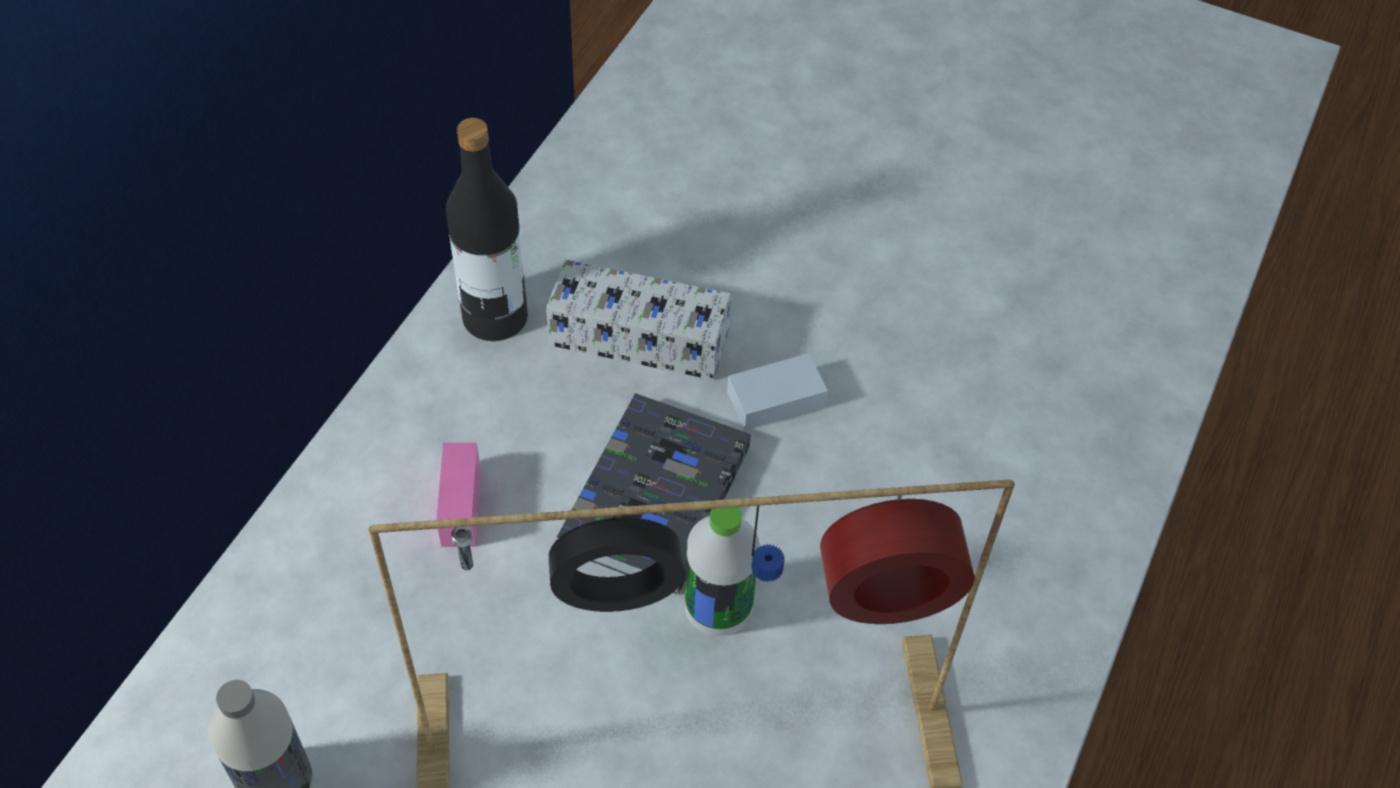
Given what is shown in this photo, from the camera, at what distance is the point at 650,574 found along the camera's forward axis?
1258mm

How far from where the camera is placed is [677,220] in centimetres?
192.6

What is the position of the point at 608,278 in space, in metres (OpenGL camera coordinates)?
(-0.103, 0.130, -1.778)

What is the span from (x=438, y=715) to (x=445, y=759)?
46mm

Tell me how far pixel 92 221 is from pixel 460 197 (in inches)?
18.49

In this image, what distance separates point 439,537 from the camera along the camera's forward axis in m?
1.63

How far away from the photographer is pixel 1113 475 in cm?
172.6

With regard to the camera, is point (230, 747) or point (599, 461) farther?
point (599, 461)

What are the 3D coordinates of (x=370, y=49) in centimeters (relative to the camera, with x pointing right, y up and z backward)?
(-46.4, 48.5, -221.8)

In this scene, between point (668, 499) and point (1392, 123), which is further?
point (1392, 123)

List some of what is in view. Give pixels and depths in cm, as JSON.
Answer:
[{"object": "gear", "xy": [767, 563], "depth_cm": 125.9}, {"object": "bottle", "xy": [257, 739], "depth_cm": 135.6}]

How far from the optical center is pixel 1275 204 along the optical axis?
197.0cm

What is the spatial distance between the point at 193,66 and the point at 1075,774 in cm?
157.8

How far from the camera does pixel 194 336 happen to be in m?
2.08

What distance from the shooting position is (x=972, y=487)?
1209 mm

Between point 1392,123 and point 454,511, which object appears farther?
point 1392,123

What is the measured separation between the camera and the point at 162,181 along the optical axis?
189.2 centimetres

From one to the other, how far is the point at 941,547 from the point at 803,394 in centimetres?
55.8
